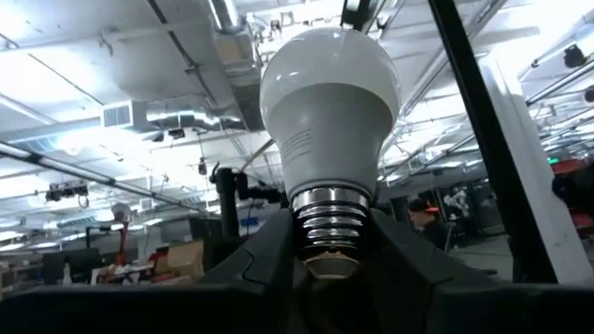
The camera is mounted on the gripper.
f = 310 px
### For this image, determine the depth of the surface at (37, 56). (Unit: metres) No need to be exact.
2.6

### distance from the surface at (419, 283) to the surface at (470, 167)? (Unit: metres) No need to be exact.
5.6

### Figure out whether the surface at (419, 283) or the surface at (130, 183) is nearer the camera.
surface at (419, 283)

